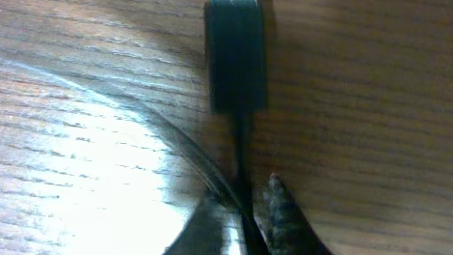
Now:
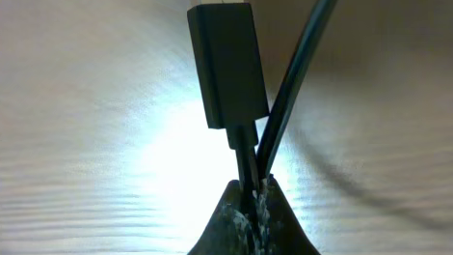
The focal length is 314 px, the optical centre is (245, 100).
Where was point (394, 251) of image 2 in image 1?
out of view
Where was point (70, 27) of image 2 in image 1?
[135, 3]
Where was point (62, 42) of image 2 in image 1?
[111, 21]
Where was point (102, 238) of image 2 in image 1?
out of view
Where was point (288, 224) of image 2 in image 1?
on the gripper
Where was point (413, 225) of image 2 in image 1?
out of view
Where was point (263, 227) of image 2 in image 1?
on the gripper
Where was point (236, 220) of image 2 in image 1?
on the gripper
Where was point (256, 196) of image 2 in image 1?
on the gripper
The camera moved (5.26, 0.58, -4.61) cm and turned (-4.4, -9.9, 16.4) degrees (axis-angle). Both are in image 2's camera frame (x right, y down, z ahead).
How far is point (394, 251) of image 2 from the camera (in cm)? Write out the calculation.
In image 1: out of view, so can't triangulate
Estimated depth ≈ 15.4 cm
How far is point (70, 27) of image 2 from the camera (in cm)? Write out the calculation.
In image 1: (135, 3)
Lens distortion: small
With the camera's turn undone = (135, 3) rotated by (4.4, 9.9, -16.4) degrees = (165, 9)
Parallax in x = 165 - 70 = 95 px
Pixels from centre = 165 - 245 = -80 px
Depth = (focal length × move right - pixels from centre × move ahead) / parallax = (314 × 5.26 - (-80) × (-4.61)) / 95 = (1651.64 - 368.8) / 95 = 1282.84 / 95 = 13.5 cm
